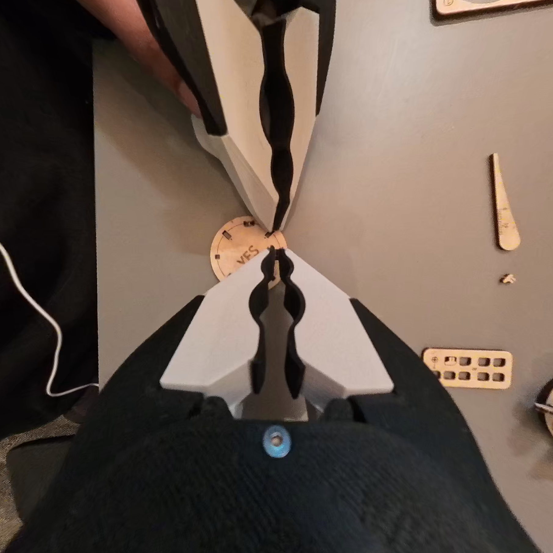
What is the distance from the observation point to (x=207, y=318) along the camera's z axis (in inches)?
3.35

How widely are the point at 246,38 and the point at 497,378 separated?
0.761 feet

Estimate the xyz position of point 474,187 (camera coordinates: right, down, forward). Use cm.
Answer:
(12.5, -5.6, 15.2)

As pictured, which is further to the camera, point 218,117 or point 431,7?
point 431,7

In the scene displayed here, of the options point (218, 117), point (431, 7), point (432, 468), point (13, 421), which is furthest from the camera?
point (13, 421)

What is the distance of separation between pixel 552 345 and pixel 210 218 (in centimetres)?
23.7

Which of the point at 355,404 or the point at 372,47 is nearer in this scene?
the point at 355,404

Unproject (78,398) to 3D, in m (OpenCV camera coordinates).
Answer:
(-0.195, 0.120, 0.246)

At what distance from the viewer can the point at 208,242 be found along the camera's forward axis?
16.9cm

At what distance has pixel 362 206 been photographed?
15.9 cm

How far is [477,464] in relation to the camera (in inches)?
1.99

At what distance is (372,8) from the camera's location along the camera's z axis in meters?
0.15

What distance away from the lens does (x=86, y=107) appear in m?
0.17

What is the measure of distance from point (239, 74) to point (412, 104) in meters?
0.12

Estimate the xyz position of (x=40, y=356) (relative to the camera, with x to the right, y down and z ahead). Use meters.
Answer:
(-0.174, 0.059, 0.183)

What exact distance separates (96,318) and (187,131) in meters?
0.16

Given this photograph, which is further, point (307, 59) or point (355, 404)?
point (307, 59)

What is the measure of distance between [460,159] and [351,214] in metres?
0.07

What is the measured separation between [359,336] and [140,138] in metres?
0.19

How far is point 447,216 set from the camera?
0.15 metres

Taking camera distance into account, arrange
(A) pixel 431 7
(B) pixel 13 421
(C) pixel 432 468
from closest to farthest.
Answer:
1. (C) pixel 432 468
2. (A) pixel 431 7
3. (B) pixel 13 421

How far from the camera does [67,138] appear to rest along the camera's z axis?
0.543ft

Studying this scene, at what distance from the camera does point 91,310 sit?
188 millimetres
